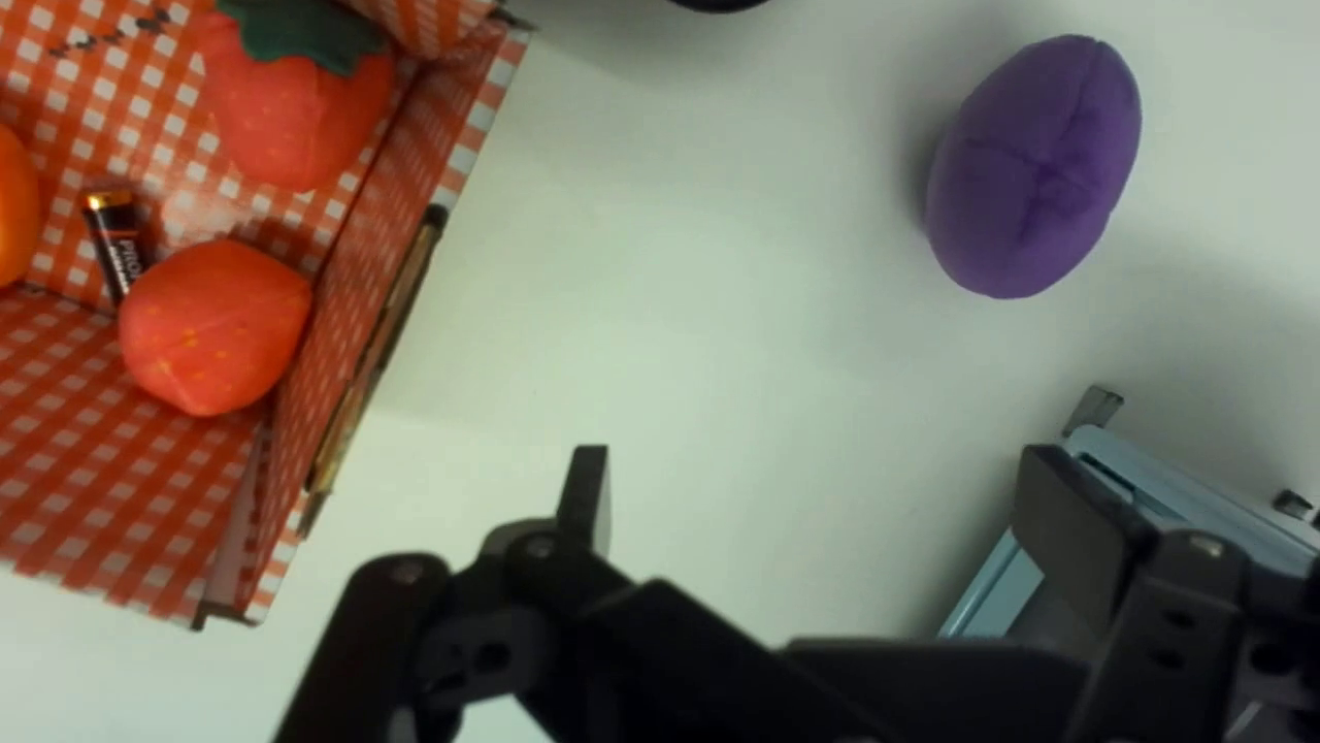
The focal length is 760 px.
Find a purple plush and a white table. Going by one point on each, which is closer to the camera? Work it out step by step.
Purple plush: pixel (1036, 170), depth ≈ 23.6 cm
White table: pixel (680, 310), depth ≈ 28.9 cm
Comparison: 23.6 < 28.9
Closer to the camera: purple plush
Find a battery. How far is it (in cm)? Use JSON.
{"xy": [116, 247], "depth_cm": 24.0}
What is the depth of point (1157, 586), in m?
0.10
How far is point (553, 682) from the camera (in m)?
0.12
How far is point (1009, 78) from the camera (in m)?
0.24
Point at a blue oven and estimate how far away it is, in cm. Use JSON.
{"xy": [1000, 592], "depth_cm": 33.6}
